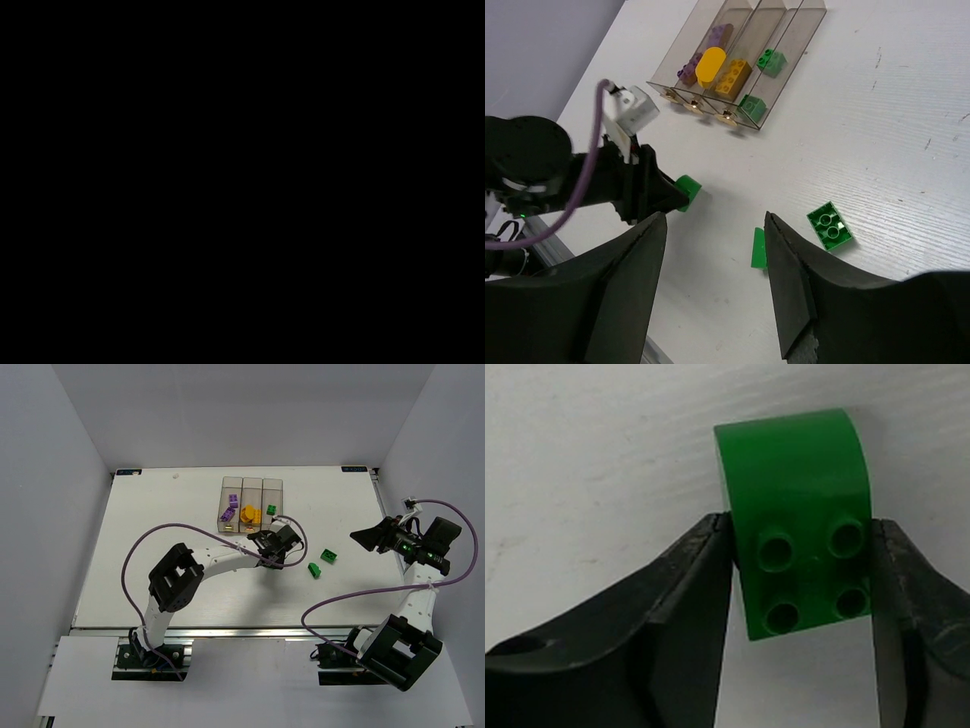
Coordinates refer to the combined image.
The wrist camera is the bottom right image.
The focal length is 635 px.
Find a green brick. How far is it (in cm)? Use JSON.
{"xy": [793, 503], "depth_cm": 13.9}
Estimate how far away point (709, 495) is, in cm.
18.7
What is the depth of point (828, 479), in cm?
14.0
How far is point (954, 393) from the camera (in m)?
0.179
